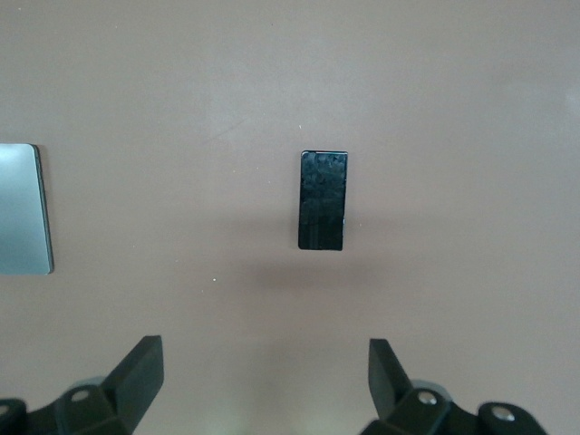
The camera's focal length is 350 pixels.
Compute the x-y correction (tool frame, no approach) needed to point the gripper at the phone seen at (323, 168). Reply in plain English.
Adjust 63 mm right and 94 mm up.

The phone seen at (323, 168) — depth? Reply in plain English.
The camera is 550 mm from the phone seen at (323, 168).

